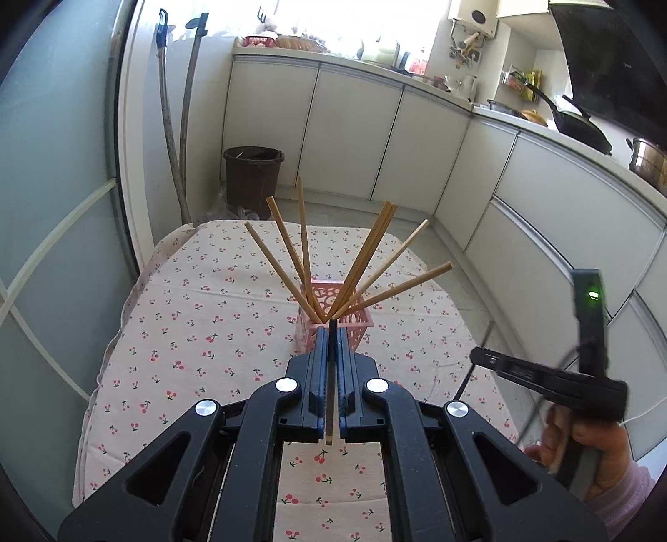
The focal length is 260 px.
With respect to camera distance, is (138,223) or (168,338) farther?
(138,223)

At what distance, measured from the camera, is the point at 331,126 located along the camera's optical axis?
106.6 centimetres

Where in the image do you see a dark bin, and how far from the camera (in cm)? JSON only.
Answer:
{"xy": [252, 175], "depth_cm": 91.7}

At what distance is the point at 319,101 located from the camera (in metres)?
0.98

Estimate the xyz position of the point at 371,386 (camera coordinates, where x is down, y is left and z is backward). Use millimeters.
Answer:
(36, -12, -75)

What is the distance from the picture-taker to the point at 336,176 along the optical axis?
1238 millimetres

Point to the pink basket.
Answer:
(354, 323)

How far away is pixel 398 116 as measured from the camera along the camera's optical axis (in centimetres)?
104.4

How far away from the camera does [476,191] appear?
1037 millimetres

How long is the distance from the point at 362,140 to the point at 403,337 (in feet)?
3.37

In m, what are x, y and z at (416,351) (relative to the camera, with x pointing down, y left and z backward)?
(0.130, -0.135, -0.394)

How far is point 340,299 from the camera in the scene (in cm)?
31.0

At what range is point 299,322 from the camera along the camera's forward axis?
1.089 feet

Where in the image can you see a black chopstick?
(330, 400)

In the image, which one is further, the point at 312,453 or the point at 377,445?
the point at 377,445

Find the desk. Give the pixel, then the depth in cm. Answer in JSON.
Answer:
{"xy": [200, 300], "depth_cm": 37.7}

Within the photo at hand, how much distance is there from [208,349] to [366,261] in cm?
24.5

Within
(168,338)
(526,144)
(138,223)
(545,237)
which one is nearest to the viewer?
(168,338)

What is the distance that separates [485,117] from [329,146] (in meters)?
0.80

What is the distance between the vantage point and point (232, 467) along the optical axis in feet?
0.14

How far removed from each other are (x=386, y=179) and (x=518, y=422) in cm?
123.7
